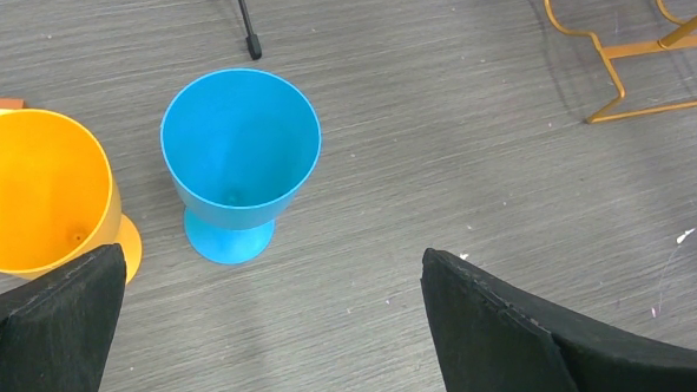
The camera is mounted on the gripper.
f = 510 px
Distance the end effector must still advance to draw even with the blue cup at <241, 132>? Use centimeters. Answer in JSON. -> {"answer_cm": 16.7}
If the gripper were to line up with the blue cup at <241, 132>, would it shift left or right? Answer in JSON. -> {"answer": "left"}
